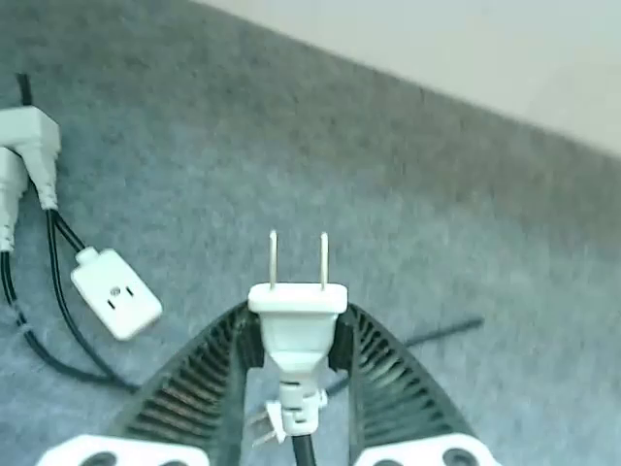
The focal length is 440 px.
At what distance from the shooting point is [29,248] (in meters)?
0.27

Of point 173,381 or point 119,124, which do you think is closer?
point 173,381

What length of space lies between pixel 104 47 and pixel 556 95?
1.224 feet

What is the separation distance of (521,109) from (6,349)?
0.43 m

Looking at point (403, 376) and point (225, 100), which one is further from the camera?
point (225, 100)

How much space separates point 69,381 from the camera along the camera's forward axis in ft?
0.83

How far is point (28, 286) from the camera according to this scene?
26.2 cm

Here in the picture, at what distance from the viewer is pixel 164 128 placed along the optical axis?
1.018ft

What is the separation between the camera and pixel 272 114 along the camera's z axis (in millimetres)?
335

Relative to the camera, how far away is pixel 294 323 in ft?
0.39

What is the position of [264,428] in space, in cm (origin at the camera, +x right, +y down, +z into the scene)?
(-3.4, 12.1, 27.3)

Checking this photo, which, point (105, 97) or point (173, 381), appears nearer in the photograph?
point (173, 381)

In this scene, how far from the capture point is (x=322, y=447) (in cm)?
27.8

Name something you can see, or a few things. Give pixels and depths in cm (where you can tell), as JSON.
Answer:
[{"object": "white two-prong plug", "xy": [297, 296]}, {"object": "white socket block", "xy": [116, 294], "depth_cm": 26.2}]

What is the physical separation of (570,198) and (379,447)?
1.220 feet

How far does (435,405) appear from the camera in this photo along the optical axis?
8.8 centimetres

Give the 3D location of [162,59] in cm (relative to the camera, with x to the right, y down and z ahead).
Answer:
(-11.7, -12.9, 32.6)

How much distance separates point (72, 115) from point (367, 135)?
21.2 cm
